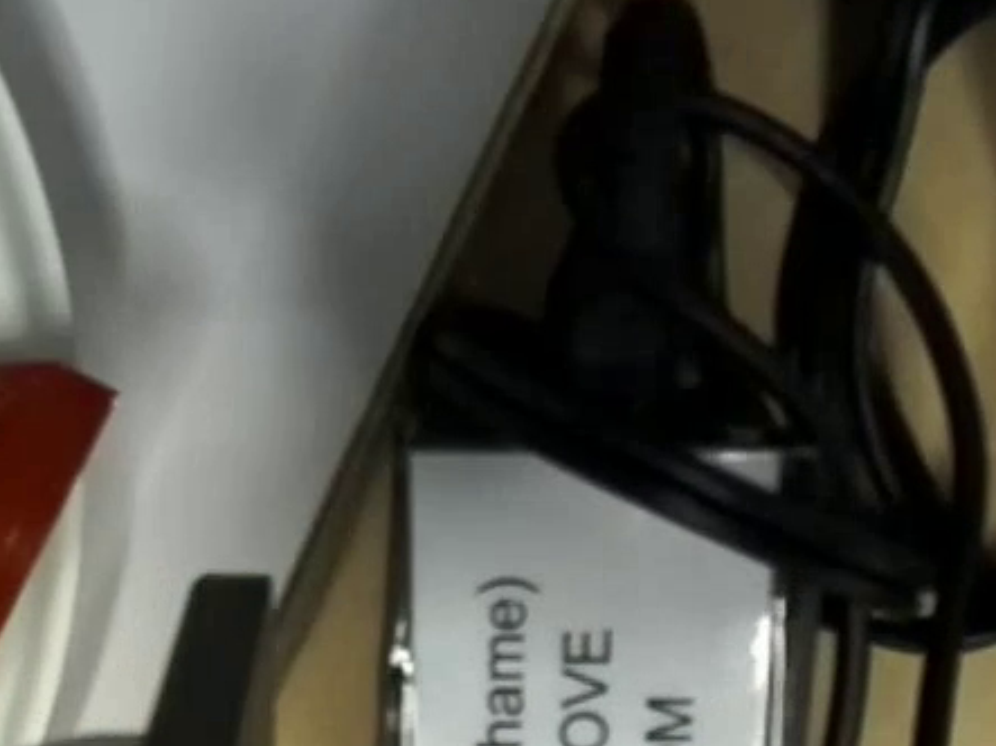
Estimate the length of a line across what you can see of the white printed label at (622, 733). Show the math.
Actual span ≈ 4.2 cm
Endpoints: (395, 730), (771, 735)
Span in pixels = √((771 - 395)² + (735 - 730)²) = 376 px
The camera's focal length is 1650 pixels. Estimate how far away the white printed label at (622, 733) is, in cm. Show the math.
Depth = focal length × actual span / span in pixels = 1650 × 4.2 / 376 = 18.4 cm
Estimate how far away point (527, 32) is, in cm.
21.5
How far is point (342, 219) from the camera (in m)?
0.217
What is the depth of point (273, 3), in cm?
21.3
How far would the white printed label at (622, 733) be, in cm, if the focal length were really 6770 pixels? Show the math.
Depth = focal length × actual span / span in pixels = 6770 × 4.2 / 376 = 75.6 cm
